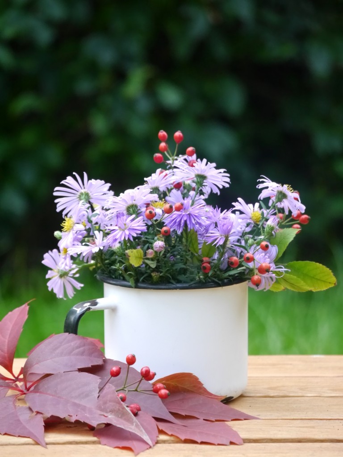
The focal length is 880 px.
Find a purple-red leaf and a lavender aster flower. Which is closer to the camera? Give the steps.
Purple-red leaf: pixel (81, 401), depth ≈ 48.6 cm
Lavender aster flower: pixel (80, 193), depth ≈ 54.9 cm
Depths: 48.6 < 54.9
Closer: purple-red leaf
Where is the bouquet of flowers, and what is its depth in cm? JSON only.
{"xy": [179, 230], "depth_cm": 51.8}
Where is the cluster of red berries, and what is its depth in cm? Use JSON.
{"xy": [145, 376], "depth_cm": 50.1}
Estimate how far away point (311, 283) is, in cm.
54.1
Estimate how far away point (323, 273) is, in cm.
53.6
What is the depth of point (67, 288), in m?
0.56
